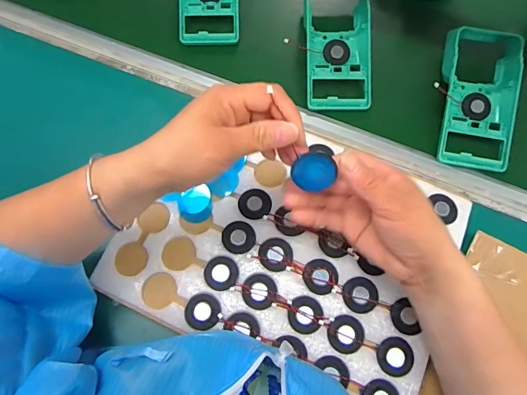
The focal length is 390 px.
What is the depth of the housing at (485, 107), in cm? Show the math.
Edges: (488, 29), (465, 167)
True size: about 17.2 cm
Size in the image = sqrt((488 - 465)^2 + (167 - 29)^2) = 140 px
Depth = focal length * true size / size in the image = 390 * 17.2 / 140 = 47.9 cm
